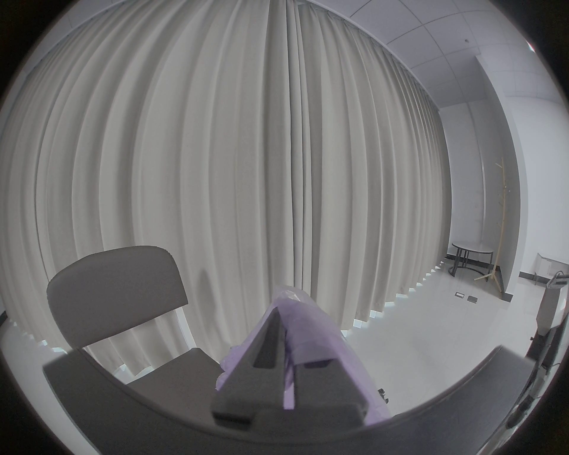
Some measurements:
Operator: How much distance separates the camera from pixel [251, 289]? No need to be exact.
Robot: 671 mm.
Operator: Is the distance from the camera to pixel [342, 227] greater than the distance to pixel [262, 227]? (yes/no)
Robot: Yes.
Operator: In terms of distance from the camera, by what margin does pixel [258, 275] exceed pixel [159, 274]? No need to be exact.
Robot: 283 mm.
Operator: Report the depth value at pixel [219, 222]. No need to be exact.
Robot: 577 mm.
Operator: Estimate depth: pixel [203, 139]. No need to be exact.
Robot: 487 mm.
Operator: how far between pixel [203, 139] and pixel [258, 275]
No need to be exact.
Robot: 589 mm.
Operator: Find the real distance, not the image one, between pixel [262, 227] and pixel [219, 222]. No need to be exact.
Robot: 177 mm.
